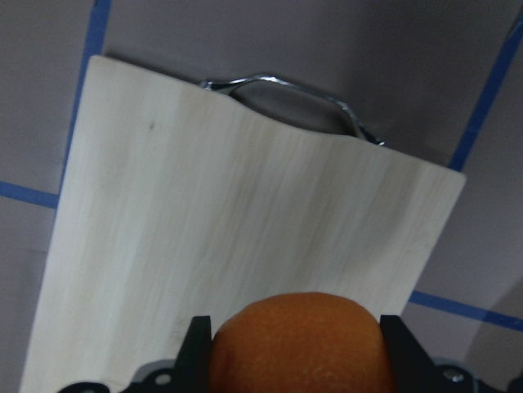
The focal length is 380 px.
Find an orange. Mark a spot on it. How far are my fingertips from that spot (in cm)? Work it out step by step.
Where the fingertips would meet: at (293, 334), depth ≈ 16.0 cm
Orange: at (291, 343), depth ≈ 13.3 cm
Ahead = object depth - fingertip depth = 13.3 - 16.0 = -2.7 cm
Right of the fingertips ≈ -0.3 cm
Down from the fingertips ≈ -0.7 cm
Straight-line distance = sqrt(ahead^2 + right^2 + down^2) = sqrt((-2.7)^2 + (-0.3)^2 + (-0.7)^2) = 2.8 cm
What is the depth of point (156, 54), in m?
0.22
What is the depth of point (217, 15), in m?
0.22
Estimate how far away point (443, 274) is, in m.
0.27
